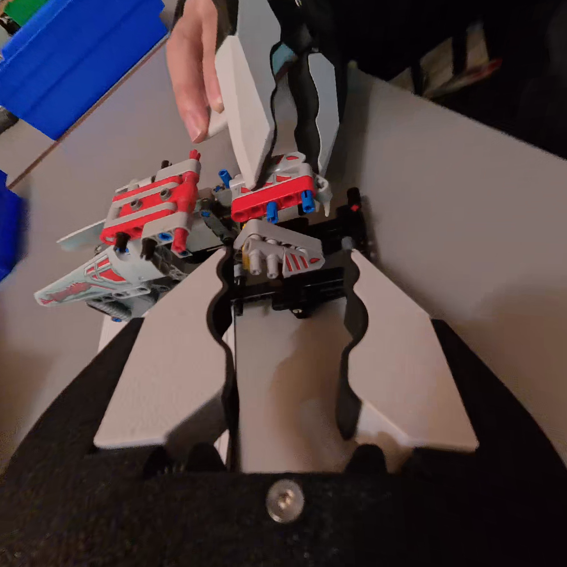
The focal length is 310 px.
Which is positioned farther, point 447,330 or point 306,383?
point 306,383

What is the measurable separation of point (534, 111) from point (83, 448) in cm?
25.8

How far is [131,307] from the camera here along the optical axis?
20.4 centimetres

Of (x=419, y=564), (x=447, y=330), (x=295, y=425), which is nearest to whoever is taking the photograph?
(x=419, y=564)

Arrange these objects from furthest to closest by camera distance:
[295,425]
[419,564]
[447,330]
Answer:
[295,425]
[447,330]
[419,564]

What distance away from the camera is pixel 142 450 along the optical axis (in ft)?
0.20

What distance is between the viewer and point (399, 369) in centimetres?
7.7

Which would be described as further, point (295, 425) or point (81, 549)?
point (295, 425)

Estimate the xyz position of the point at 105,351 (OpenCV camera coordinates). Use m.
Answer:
(-0.047, 0.018, 0.083)

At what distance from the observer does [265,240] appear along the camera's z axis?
5.29 inches

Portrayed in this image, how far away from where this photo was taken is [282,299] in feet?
0.56

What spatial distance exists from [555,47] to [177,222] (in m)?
0.22

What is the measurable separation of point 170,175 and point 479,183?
16.2cm

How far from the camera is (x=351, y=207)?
0.18m

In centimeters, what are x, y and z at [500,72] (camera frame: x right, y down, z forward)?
(17.3, -16.9, 25.0)

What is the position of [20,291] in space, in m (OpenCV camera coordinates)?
(-0.302, 0.008, 0.364)

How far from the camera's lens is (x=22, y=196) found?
19.54 inches

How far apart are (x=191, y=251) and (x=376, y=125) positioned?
159 millimetres

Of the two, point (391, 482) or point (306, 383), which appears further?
point (306, 383)

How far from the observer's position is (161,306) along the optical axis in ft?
0.33

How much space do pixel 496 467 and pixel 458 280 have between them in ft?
0.38

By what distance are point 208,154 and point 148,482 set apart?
0.31m

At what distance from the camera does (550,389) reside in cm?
12.2
